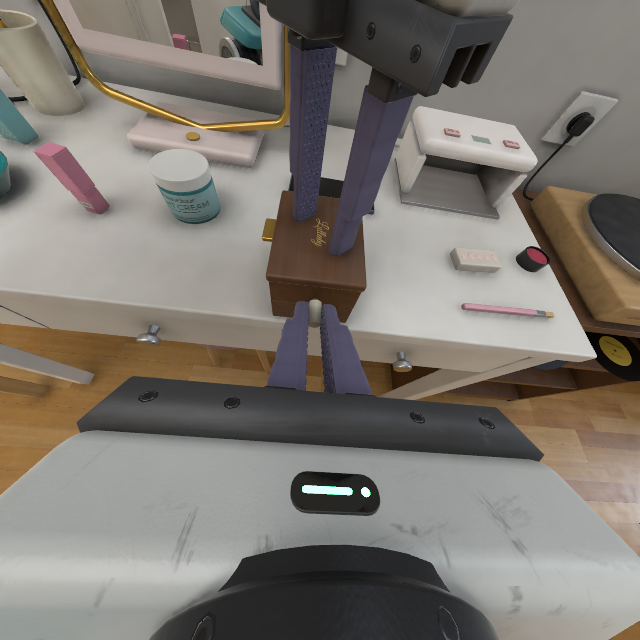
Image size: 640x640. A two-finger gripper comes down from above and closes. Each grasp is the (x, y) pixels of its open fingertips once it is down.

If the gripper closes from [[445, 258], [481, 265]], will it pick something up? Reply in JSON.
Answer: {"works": false, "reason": "finger_hits_object"}

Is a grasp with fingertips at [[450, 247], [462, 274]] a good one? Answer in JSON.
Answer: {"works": true}

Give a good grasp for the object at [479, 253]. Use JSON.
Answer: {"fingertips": [[466, 244], [478, 282]]}

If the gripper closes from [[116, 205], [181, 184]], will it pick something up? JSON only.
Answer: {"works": false, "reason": "finger_hits_object"}

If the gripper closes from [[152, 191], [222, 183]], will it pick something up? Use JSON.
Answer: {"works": true}

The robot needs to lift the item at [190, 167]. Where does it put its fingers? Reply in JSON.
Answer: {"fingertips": [[152, 194], [222, 182]]}

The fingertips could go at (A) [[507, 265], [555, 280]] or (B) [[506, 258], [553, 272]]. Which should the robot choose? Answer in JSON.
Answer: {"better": "B", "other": "slips"}

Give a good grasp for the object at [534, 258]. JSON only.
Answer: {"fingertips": [[514, 249], [545, 274]]}

